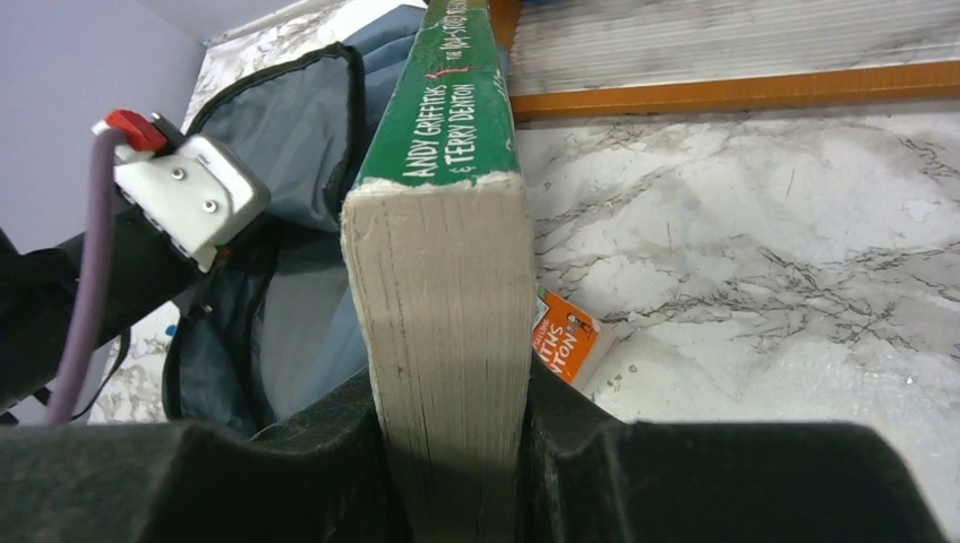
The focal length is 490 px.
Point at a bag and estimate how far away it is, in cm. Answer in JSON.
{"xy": [283, 125], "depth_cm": 41.2}
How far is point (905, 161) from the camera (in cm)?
29.7
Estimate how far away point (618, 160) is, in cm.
39.1
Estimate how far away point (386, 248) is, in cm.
6.6
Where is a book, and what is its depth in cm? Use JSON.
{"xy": [447, 204], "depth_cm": 6.4}
